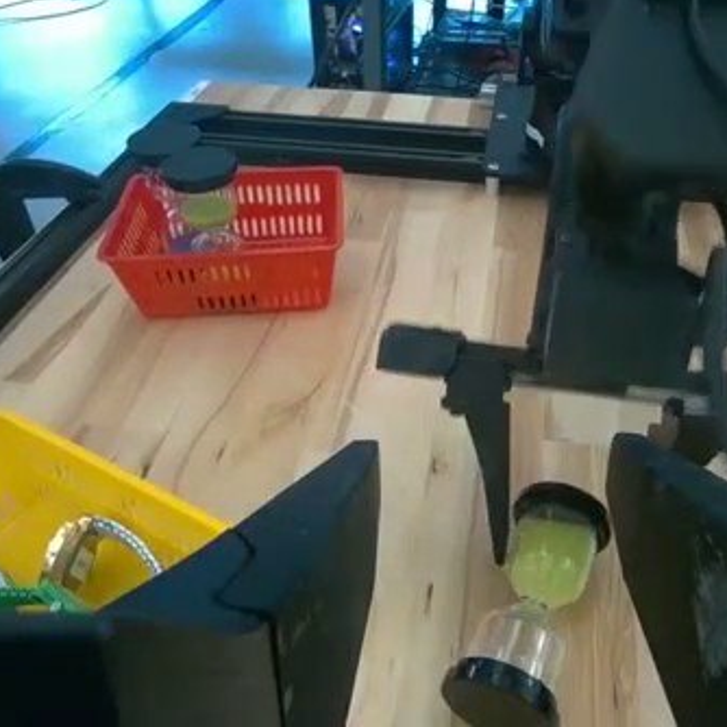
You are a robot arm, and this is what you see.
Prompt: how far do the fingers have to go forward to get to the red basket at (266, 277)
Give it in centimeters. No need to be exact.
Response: roughly 35 centimeters

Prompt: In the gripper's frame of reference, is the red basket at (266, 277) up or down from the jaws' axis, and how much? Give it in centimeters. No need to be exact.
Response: down 6 centimeters

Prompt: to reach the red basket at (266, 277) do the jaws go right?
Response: no

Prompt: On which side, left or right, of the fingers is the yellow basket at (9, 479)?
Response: left

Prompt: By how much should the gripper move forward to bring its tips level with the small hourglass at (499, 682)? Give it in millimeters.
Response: roughly 95 millimeters

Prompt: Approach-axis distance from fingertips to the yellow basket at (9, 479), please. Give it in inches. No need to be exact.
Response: roughly 8 inches

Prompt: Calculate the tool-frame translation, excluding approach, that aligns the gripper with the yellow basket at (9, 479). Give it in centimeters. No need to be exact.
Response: left 22 centimeters, down 13 centimeters

